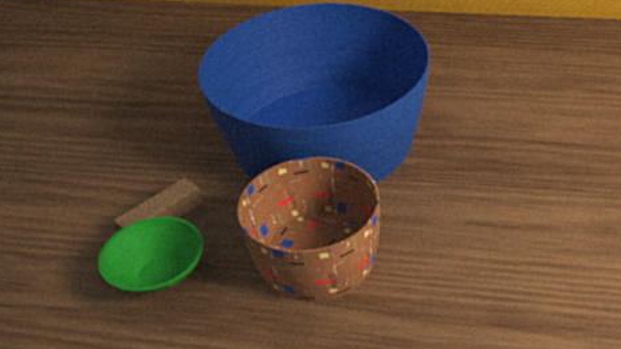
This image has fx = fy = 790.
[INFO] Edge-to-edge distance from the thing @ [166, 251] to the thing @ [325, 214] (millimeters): 42
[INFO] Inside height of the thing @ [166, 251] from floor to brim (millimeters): 28
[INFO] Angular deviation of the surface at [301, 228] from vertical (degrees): 90
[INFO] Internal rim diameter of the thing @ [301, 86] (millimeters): 237
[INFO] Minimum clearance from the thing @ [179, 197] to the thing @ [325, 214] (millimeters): 93
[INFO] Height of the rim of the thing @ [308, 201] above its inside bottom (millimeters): 65
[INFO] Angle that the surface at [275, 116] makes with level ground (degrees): 0
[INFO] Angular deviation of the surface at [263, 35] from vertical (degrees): 9
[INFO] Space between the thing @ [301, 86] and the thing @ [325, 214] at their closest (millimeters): 9
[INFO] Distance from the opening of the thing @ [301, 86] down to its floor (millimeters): 100
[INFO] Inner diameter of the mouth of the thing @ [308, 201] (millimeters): 123
